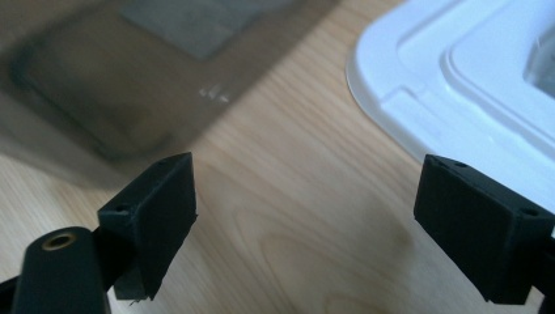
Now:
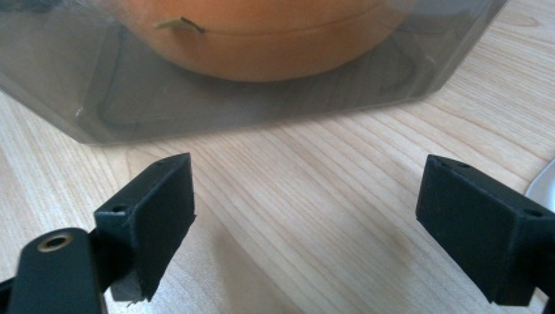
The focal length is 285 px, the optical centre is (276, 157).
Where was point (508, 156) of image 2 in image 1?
[354, 24]
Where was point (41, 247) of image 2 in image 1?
on the gripper
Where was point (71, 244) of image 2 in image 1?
on the gripper
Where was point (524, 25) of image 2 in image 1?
out of view
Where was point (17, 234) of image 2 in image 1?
out of view
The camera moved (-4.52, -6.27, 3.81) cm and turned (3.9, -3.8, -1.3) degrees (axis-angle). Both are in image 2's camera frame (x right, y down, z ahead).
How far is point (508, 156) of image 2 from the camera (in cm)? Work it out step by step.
Same point in image 1: (354, 24)
Lens distortion: small
With the camera's turn undone = (354, 24) rotated by (-3.9, 3.8, 1.3) degrees = (375, 46)
Shift in x = 375 - 508 = -133 px
Pixels from centre = 375 - 276 = 99 px
Depth = (focal length × move right - pixels from centre × move ahead) / shift = (285 × (-4.52) - 99 × 3.81) / (-133) = (-1288.2 - 377.19) / (-133) = -1665.39 / (-133) = 12.5 cm
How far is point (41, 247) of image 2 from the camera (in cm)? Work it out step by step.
Same point in image 1: it moves with the camera, so can't triangulate
Depth by eye ≈ 5.9 cm
